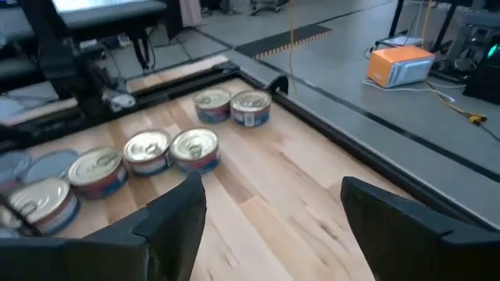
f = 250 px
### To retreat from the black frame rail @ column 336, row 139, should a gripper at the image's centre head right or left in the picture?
Left.

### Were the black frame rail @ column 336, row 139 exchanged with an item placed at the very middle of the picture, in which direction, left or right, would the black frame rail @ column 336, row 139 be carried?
Left.

